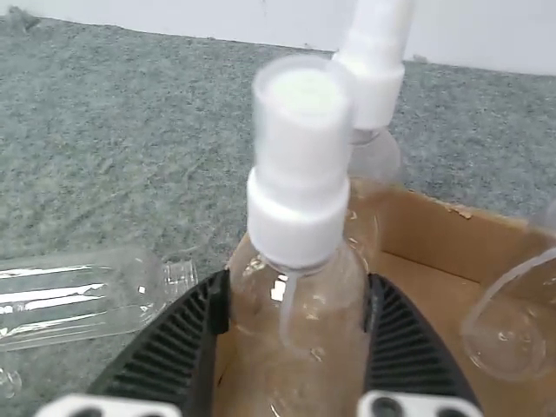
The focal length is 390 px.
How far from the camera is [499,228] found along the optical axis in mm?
173

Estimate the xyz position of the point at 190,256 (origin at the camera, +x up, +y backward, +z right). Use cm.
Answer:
(-2.7, -22.1, -5.4)

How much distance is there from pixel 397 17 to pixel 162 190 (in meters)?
0.19

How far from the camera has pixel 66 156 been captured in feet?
0.90

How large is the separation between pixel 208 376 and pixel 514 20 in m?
0.34

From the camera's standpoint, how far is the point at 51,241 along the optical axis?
0.746 ft

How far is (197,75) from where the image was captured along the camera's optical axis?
33.4 cm

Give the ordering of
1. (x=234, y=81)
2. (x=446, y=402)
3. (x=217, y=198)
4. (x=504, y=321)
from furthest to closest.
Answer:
(x=234, y=81)
(x=217, y=198)
(x=504, y=321)
(x=446, y=402)

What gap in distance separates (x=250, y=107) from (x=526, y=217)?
206mm

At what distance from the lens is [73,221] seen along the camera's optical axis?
237 mm

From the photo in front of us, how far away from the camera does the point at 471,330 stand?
0.612 feet

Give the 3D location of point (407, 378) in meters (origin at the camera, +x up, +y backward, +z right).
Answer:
(-0.037, -0.086, 0.027)

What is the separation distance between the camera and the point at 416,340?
0.316ft

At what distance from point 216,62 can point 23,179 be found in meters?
0.18

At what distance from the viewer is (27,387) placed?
0.587ft

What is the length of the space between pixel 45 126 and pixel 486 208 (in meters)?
0.32

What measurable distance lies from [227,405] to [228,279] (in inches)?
3.10

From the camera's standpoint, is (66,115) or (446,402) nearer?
(446,402)

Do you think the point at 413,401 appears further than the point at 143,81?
No

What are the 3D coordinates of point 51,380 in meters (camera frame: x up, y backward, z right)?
(-0.079, -0.181, -0.108)

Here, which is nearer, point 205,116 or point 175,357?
point 175,357

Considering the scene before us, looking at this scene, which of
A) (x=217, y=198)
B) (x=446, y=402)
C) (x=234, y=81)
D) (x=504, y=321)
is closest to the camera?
(x=446, y=402)

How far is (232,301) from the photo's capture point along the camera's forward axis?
0.12 metres
